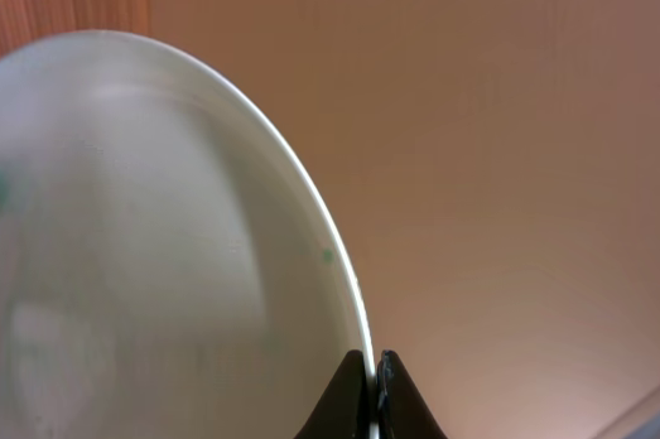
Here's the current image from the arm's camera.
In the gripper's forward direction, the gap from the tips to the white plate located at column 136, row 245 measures 4.0 cm.
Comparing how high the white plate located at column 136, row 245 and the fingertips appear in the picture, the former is higher.
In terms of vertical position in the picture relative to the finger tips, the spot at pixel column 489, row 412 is further down.
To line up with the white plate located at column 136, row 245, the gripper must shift left.
